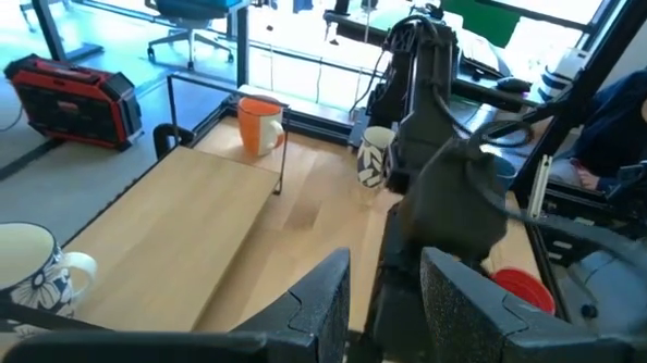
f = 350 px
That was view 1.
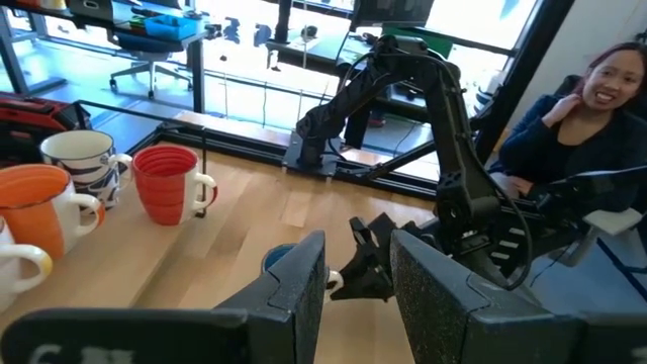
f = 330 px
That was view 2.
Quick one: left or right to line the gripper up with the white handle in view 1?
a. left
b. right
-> a
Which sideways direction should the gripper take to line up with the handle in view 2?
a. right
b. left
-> b
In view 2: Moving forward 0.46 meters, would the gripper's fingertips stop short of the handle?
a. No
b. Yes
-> a
